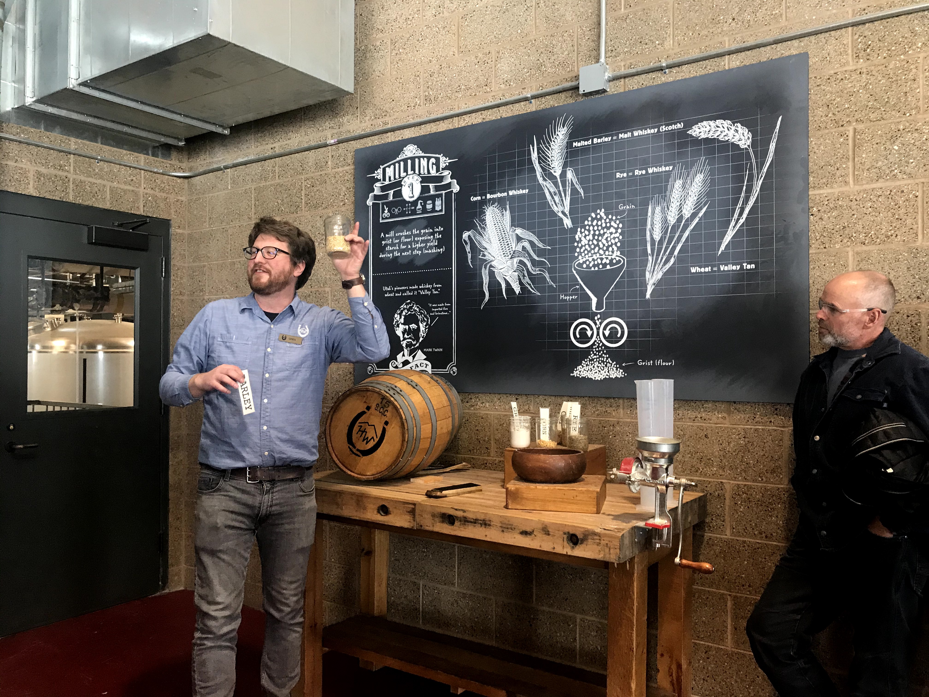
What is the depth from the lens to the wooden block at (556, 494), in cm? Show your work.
Edge pixels: (506, 489), (605, 494)
True span across the line of sight ≈ 33.0 cm
Apparent span = √((605 - 506)² + (494 - 489)²) = 99 px
Focal length ≈ 700 px
Depth = focal length × true span / apparent span = 700 × 33.0 / 99 = 233.3 cm
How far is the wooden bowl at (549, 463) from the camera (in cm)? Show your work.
Edge pixels: (511, 464), (586, 466)
True span across the line of sight ≈ 25.2 cm
Apparent span = √((586 - 511)² + (466 - 464)²) = 75 px
Depth = focal length × true span / apparent span = 700 × 25.2 / 75 = 235.2 cm
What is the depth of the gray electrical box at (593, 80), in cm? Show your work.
Edge pixels: (596, 62), (596, 93)
True span across the line of sight ≈ 13.1 cm
Apparent span = 93 - 62 = 31 px
Depth = focal length × true span / apparent span = 700 × 13.1 / 31 = 295.8 cm
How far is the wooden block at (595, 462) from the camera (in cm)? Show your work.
Edge pixels: (595, 444), (595, 475)
True span across the line of sight ≈ 12.0 cm
Apparent span = 475 - 444 = 31 px
Depth = focal length × true span / apparent span = 700 × 12.0 / 31 = 271.0 cm
